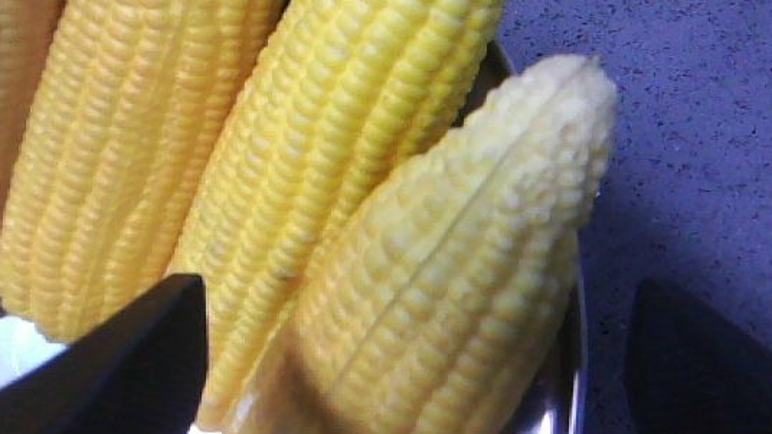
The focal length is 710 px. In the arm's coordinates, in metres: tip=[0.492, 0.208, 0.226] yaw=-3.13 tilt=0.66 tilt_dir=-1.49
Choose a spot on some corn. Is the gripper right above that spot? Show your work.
Corn: at (440, 303)
Where the gripper would land: (426, 330)
Gap right in the picture ≈ 0.003 m
Gap up in the picture ≈ 0.004 m
Picture right, in the arm's axes = (cos(yaw), sin(yaw)) = (cos(-3.13), sin(-3.13)) = (-1.000, -0.012)
Picture up, in the arm's axes = (-sin(yaw), cos(yaw)) = (0.012, -1.000)
Move = gap right × picture right + gap up × picture up = 0.003 × (-1.000, -0.012) + 0.004 × (0.012, -1.000) = (-0.003, -0.004) m
New position = tip + move = (0.492, 0.208) + (-0.003, -0.004) = (0.489, 0.204) m
Distance to move = √((-0.003)² + (-0.004)²) = 0.005 m
Lined up (within 0.02 m)? 0.005 < 0.02, so yes
